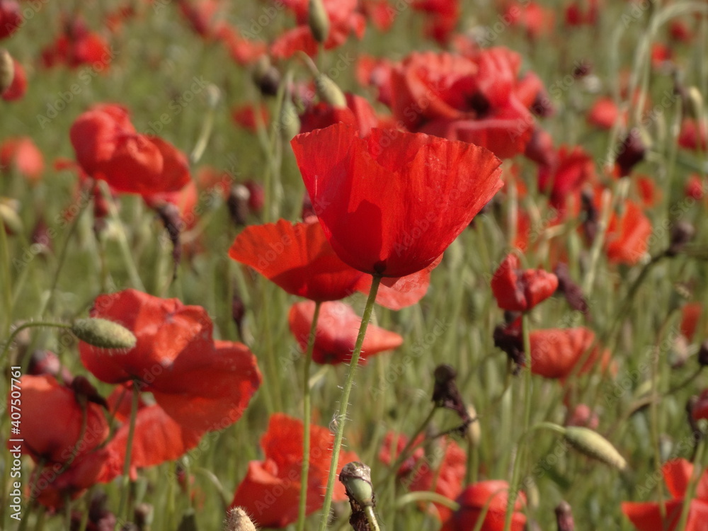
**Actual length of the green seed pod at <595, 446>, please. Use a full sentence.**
Physically, the green seed pod at <595, 446> is about 0.9 inches in length.

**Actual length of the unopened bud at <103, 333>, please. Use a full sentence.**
Physically, the unopened bud at <103, 333> is about 0.8 inches in length.

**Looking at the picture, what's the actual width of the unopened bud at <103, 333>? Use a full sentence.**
The unopened bud at <103, 333> is roughly 0.3 inches across.

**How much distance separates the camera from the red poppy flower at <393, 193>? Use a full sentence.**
The distance from the camera to the red poppy flower at <393, 193> comes out to 14.8 inches.

